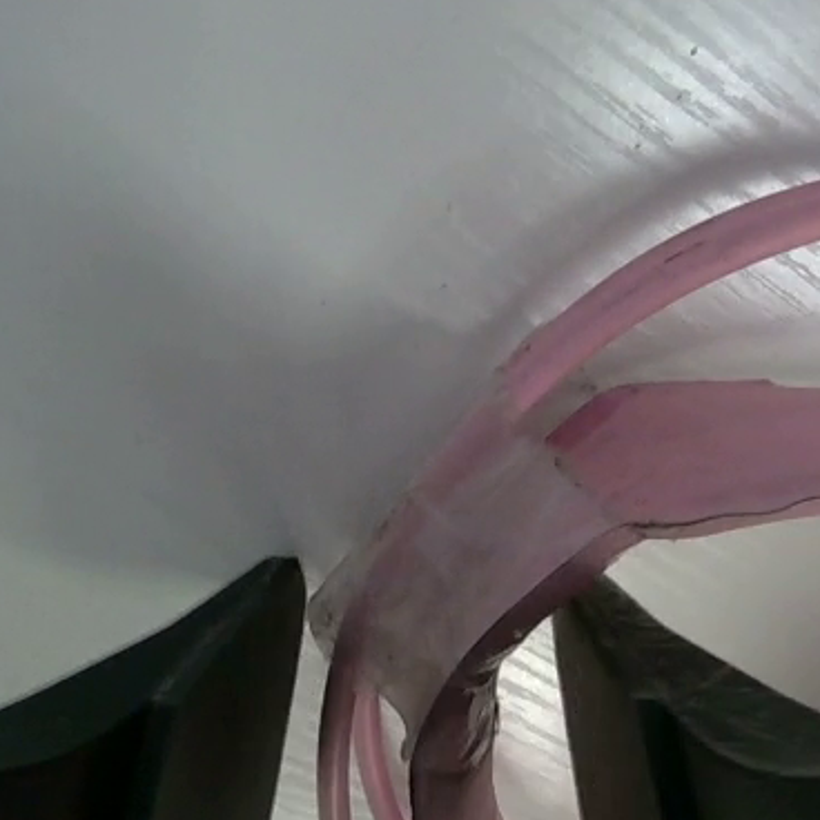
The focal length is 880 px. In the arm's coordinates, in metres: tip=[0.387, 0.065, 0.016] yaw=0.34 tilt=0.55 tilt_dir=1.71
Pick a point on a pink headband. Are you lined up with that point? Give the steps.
Pink headband: at (526, 504)
Spot straight below the gripper: (422, 573)
Gap right in the picture: about 0.015 m
Gap up in the picture: about 0.018 m
Picture right, in the arm's axes = (cos(yaw), sin(yaw)) = (cos(0.34), sin(0.34)) = (0.943, 0.333)
Picture up, in the arm's axes = (-sin(yaw), cos(yaw)) = (-0.333, 0.943)
Move = gap right * picture right + gap up * picture up = 0.015 * (0.943, 0.333) + 0.018 * (-0.333, 0.943) = (0.008, 0.022) m
New position = tip + move = (0.387, 0.065) + (0.008, 0.022) = (0.395, 0.087) m
Length of the move = sqrt(0.008^2 + 0.022^2) = 0.023 m
Lined up (within 0.02 m)? 0.023 >= 0.02, so no
